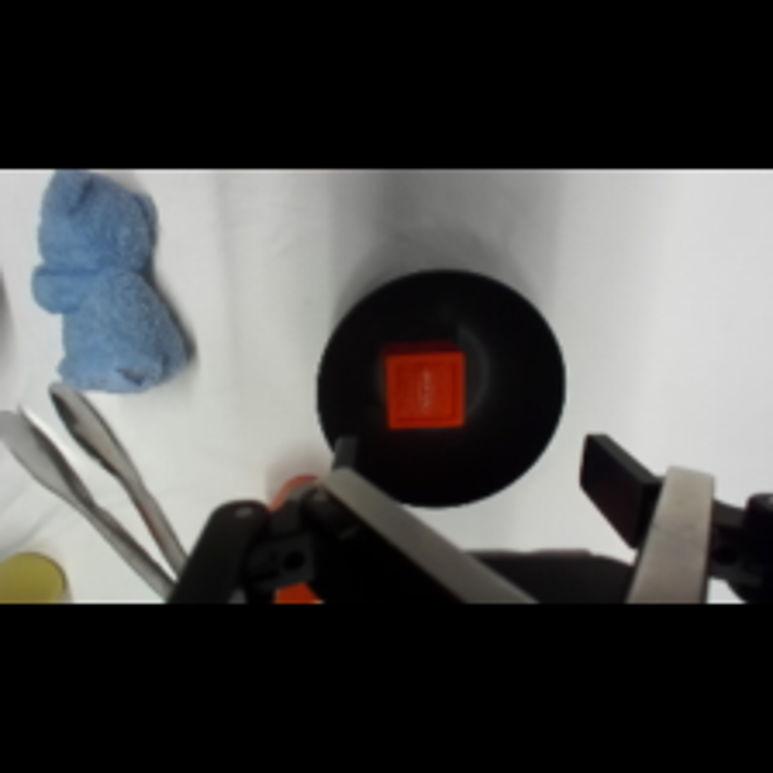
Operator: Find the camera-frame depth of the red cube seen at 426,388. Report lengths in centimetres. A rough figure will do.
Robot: About 30 centimetres.
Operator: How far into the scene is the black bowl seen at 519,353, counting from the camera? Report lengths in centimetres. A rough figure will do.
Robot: About 32 centimetres.
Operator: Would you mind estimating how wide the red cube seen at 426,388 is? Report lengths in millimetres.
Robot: About 57 millimetres.
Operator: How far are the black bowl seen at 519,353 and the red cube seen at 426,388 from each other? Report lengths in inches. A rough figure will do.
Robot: About 3 inches.
